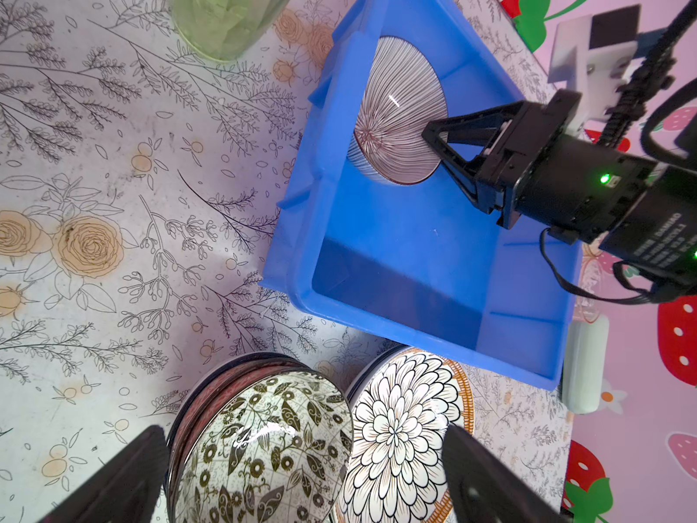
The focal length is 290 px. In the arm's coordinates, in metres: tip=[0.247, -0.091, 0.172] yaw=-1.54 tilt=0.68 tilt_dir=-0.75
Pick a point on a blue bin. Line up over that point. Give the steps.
Blue bin: pixel (392, 260)
Going straight down, the gripper lands at: (202, 341)
Error right in the picture ≈ 0.204 m
Error up in the picture ≈ 0.064 m
Picture right, in the arm's axes = (cos(yaw), sin(yaw)) = (cos(-1.54), sin(-1.54)) = (0.031, -1.000)
Picture up, in the arm's axes = (-sin(yaw), cos(yaw)) = (1.000, 0.031)
Move = error right × picture right + error up × picture up = 0.204 × (0.031, -1.000) + 0.064 × (1.000, 0.031) = (0.070, -0.202) m
New position = tip + move = (0.247, -0.091) + (0.070, -0.202) = (0.317, -0.293) m
Distance to move = √(0.070² + (-0.202)²) = 0.214 m
Lined up before the move (within 0.02 m)? 0.214 ≥ 0.02, so no
